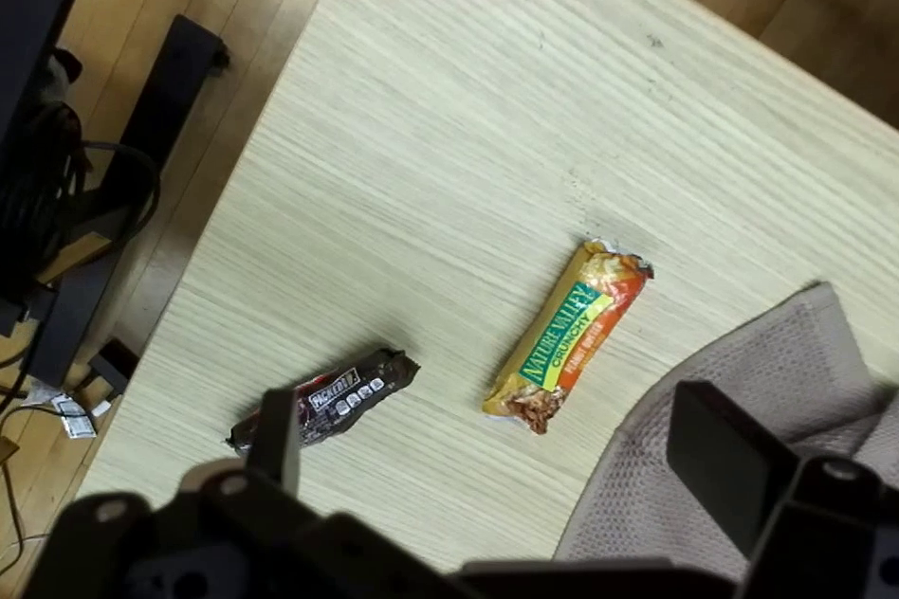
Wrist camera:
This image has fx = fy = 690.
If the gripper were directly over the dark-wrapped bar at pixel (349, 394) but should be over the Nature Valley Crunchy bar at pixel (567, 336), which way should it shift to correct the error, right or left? right
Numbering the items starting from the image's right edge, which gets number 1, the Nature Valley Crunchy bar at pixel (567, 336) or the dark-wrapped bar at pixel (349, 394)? the Nature Valley Crunchy bar
